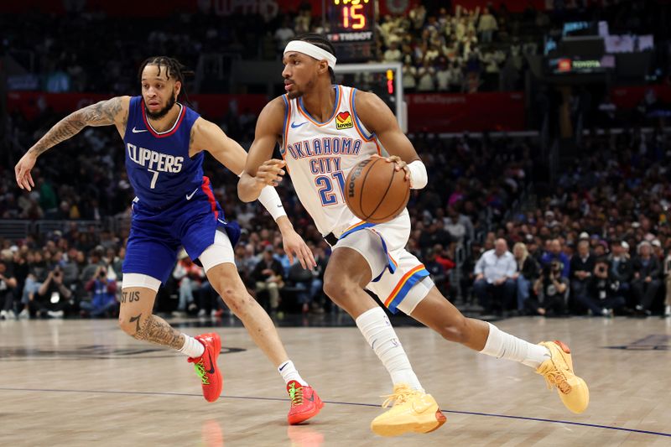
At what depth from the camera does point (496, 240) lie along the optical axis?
15.8 metres

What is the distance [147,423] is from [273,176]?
1.58m

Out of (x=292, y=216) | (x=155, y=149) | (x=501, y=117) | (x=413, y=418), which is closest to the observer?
(x=413, y=418)

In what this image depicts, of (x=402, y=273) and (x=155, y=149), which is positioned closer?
(x=402, y=273)

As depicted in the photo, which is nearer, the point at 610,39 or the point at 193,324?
the point at 193,324

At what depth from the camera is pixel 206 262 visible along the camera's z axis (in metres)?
5.71

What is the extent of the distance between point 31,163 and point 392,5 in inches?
986

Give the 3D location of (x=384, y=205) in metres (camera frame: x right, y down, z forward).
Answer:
(0.24, -0.09, 4.61)

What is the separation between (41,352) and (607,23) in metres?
22.4

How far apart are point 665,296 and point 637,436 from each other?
1063 centimetres

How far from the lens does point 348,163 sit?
198 inches

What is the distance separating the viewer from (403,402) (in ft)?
14.5

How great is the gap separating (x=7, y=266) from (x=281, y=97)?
13605 millimetres

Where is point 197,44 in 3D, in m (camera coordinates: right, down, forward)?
(-4.28, -5.55, 29.25)

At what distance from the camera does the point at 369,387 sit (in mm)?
6621

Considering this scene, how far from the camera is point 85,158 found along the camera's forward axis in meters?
23.8

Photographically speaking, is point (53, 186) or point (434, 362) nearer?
point (434, 362)

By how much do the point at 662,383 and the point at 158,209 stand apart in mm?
3667

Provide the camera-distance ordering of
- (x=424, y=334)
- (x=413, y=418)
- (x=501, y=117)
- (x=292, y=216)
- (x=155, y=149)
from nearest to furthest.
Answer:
1. (x=413, y=418)
2. (x=155, y=149)
3. (x=424, y=334)
4. (x=292, y=216)
5. (x=501, y=117)

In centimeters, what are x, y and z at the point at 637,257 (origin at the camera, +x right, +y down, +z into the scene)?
(480, 53, 1495)

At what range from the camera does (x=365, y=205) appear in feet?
15.1

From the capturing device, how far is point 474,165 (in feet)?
74.1

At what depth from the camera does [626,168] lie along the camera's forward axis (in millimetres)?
21453
